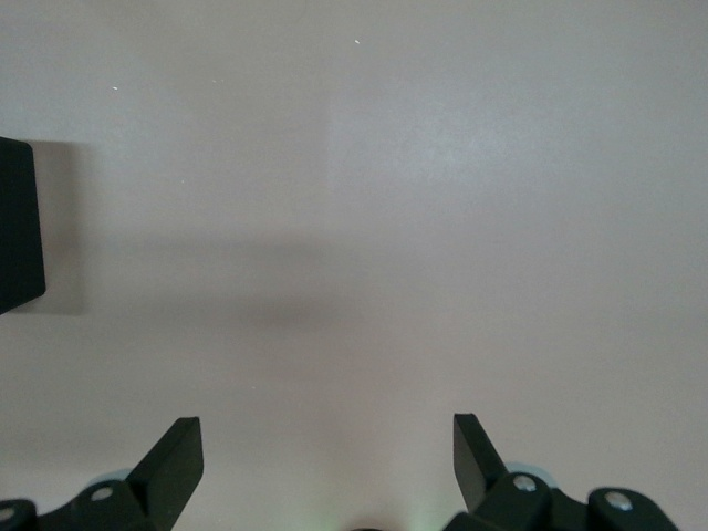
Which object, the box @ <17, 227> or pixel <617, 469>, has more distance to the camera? pixel <617, 469>
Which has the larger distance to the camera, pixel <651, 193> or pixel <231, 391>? pixel <231, 391>
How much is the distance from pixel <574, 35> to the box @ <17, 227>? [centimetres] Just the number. 77.5
